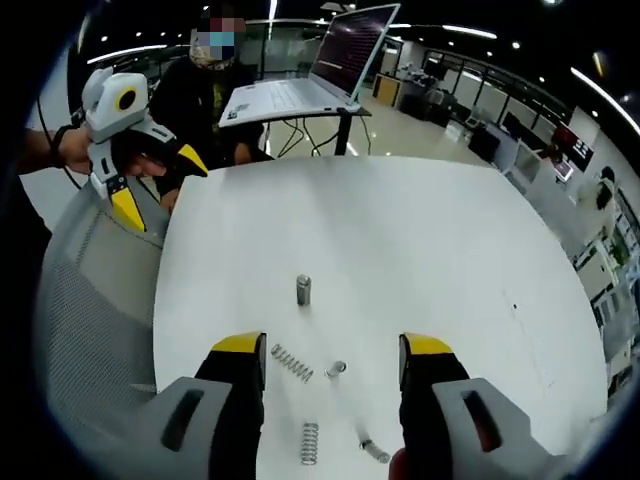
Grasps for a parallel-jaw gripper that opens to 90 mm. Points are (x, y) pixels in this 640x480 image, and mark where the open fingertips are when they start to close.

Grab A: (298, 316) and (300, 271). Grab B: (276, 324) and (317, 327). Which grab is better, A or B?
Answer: A

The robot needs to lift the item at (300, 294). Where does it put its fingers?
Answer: [[285, 290], [322, 294]]

